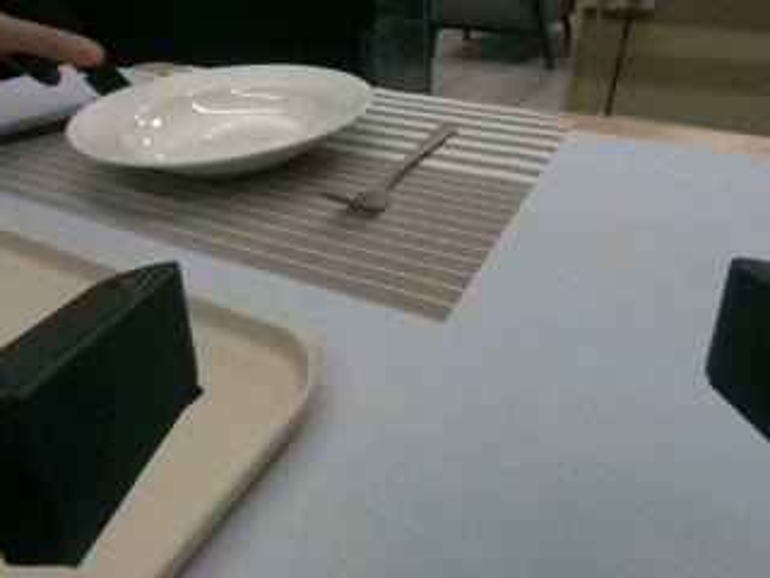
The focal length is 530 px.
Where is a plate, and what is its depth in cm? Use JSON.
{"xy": [217, 121], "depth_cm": 43.0}
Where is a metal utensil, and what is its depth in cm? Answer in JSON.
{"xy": [374, 198], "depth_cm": 33.2}
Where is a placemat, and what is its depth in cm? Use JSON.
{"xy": [400, 256], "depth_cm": 28.1}
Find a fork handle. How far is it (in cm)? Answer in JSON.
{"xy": [446, 126], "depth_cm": 42.9}
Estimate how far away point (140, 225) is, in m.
0.314
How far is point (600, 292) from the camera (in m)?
0.251
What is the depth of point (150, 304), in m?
0.075
